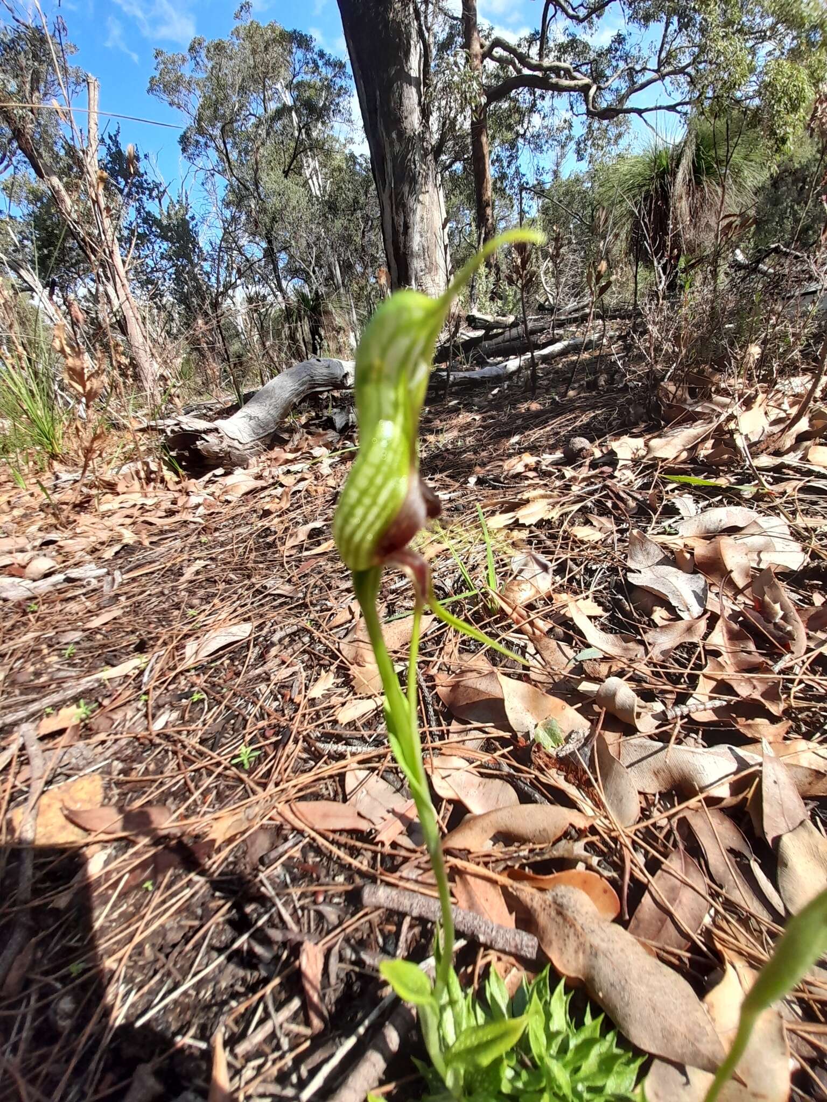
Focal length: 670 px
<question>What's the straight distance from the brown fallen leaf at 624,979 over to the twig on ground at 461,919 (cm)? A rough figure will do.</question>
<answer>4 cm</answer>
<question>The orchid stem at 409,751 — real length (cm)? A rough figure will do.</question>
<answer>10 cm</answer>
